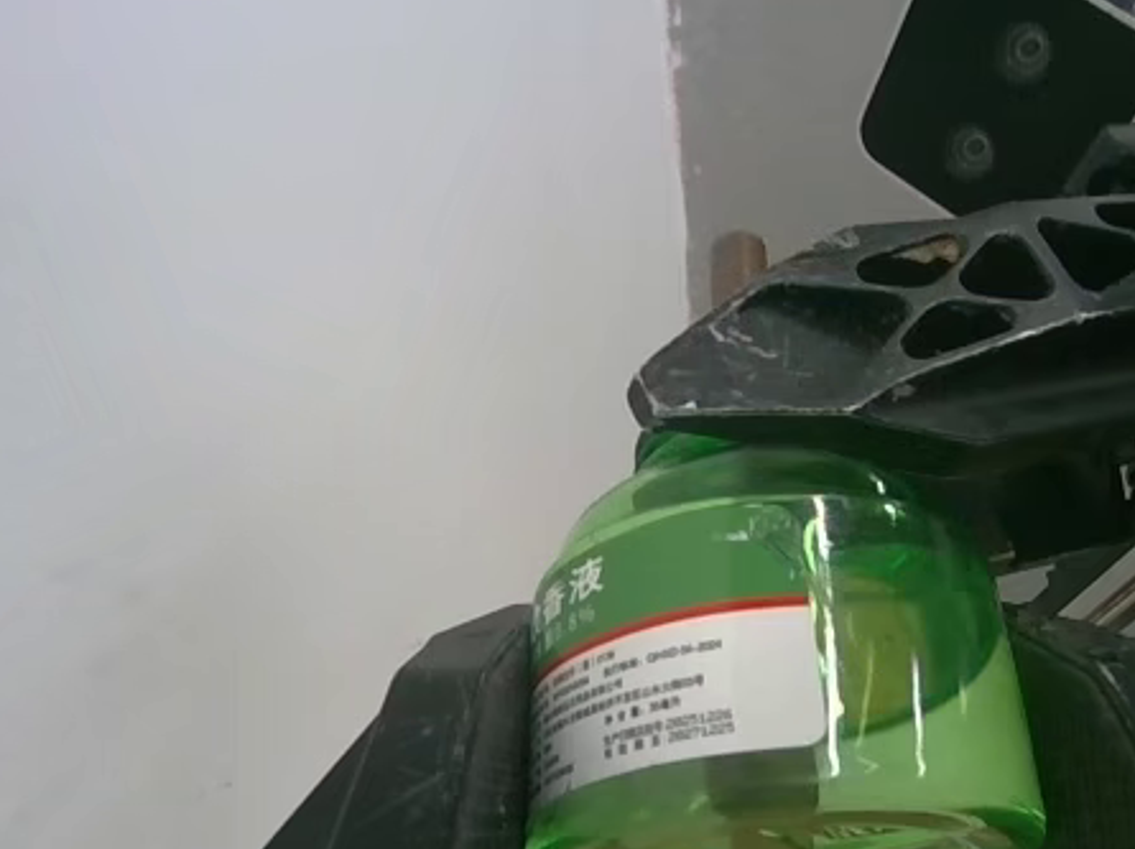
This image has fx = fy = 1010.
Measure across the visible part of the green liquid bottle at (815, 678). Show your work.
Physical span: about 3.9 cm
Endpoints: (534, 678), (1016, 678)
Span in the image = 1016 - 534 = 482 px
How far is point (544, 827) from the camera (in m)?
0.079
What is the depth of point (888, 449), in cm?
8.3
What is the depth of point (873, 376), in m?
0.083
